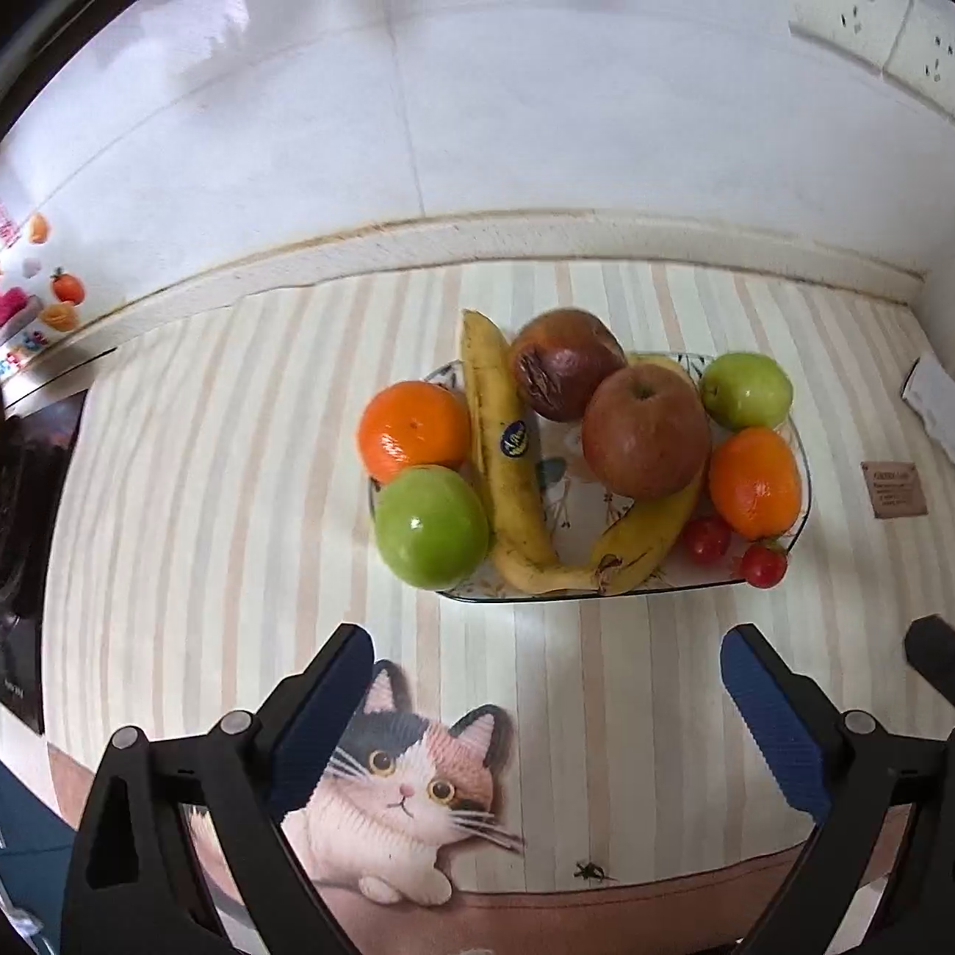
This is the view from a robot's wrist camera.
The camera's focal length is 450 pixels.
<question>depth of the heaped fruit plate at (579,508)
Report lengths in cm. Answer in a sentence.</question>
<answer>The estimated depth of the heaped fruit plate at (579,508) from the camera is 26.9 centimeters.</answer>
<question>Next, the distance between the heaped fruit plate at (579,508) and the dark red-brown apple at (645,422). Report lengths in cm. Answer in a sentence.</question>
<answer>As the crow flies, the heaped fruit plate at (579,508) to the dark red-brown apple at (645,422) is 8.6 centimeters.</answer>
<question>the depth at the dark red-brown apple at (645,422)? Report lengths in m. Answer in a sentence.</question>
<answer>The distance from the camera to the dark red-brown apple at (645,422) is 0.196 meters.</answer>
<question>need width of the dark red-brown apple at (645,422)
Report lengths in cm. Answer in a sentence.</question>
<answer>Measured across, the dark red-brown apple at (645,422) comes to 6.3 centimeters.</answer>
